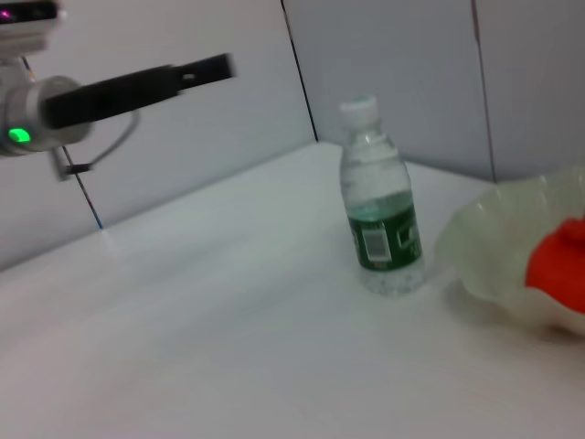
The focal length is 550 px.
Grasp planning: width of the cap?
Answer: 0.030 metres
What's the depth of the cap in this frame?
[a] 0.148 metres [b] 0.441 metres [c] 0.255 metres [d] 0.763 metres
Answer: [b]
